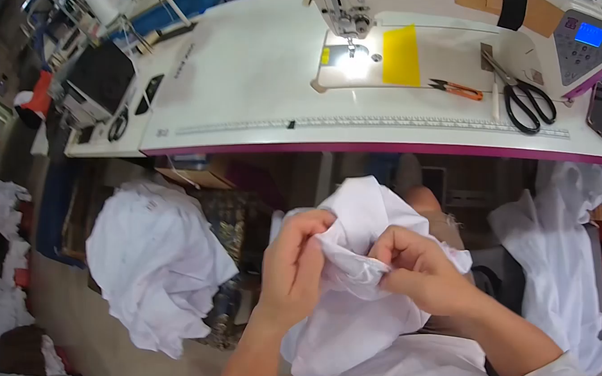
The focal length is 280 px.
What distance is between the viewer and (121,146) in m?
0.690

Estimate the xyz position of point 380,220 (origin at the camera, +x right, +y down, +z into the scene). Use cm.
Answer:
(9.4, 3.9, 32.0)

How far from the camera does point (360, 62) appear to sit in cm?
49.4

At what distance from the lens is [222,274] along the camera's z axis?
0.762 meters

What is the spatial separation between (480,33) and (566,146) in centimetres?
30.1

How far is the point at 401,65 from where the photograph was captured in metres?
0.463

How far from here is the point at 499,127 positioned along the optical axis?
0.368m

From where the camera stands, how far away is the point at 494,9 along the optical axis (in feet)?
0.839

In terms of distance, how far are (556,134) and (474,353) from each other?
1.406ft

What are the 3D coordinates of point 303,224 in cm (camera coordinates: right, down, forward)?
(0.2, 3.8, 28.5)

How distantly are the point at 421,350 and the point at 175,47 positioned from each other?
1004mm

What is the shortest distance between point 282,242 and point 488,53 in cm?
51.9

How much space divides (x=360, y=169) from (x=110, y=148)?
978mm

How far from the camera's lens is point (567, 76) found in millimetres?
281

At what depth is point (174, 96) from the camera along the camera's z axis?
651 millimetres

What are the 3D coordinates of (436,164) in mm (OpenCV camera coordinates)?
(527, -91, 983)

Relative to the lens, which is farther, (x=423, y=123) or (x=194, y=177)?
(x=194, y=177)

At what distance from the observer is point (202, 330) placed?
712mm

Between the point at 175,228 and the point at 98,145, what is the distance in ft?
1.345
